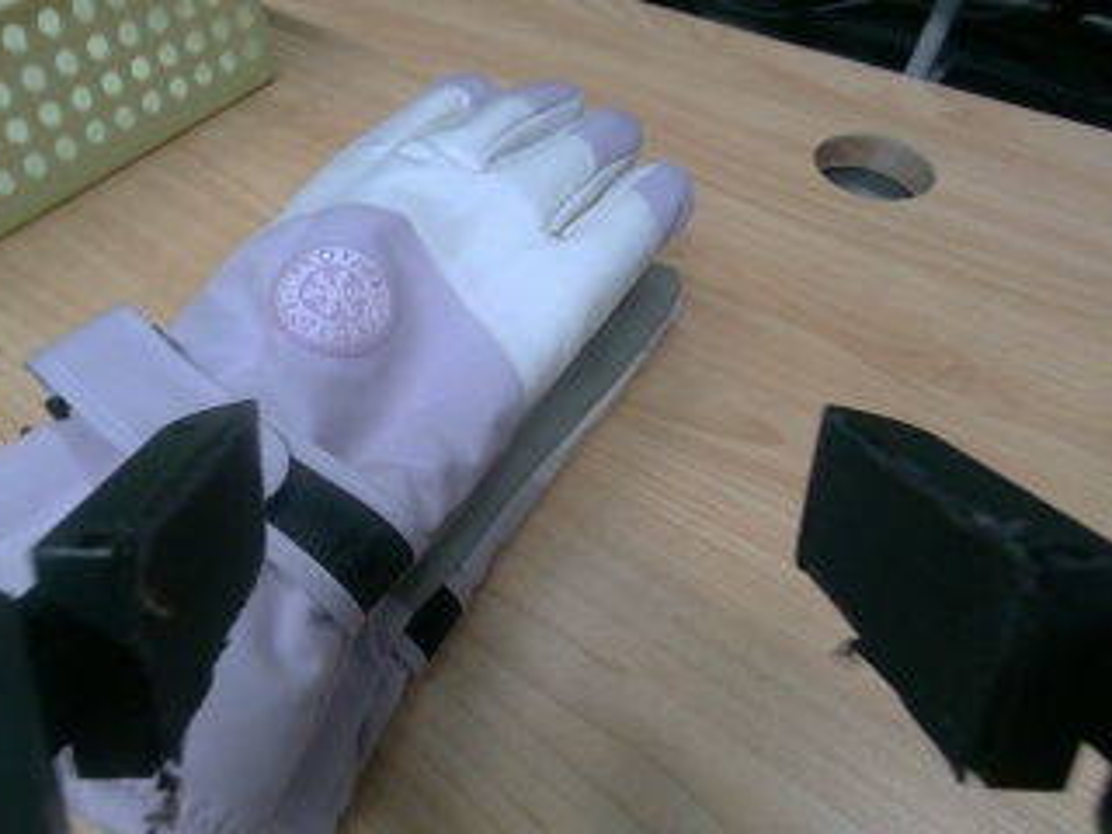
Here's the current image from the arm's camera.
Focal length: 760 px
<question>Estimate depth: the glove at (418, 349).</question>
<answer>Approx. 18.2 cm</answer>
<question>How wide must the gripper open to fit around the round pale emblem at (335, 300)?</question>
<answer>Approx. 2.7 cm</answer>
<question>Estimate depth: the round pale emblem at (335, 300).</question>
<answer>Approx. 17.6 cm</answer>
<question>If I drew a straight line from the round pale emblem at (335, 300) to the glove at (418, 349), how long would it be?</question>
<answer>Approx. 2.3 cm</answer>
